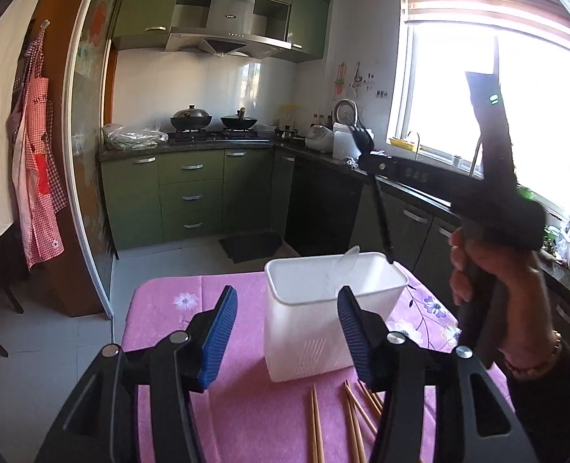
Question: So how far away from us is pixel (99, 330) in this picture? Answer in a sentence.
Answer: From where the picture was taken, pixel (99, 330) is about 93 centimeters away.

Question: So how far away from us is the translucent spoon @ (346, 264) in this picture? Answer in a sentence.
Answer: From where the picture was taken, the translucent spoon @ (346, 264) is about 26 centimeters away.

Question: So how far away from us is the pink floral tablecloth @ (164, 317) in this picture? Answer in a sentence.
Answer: From where the picture was taken, the pink floral tablecloth @ (164, 317) is about 33 centimeters away.

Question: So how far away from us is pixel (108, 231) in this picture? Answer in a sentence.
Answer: From where the picture was taken, pixel (108, 231) is about 138 centimeters away.

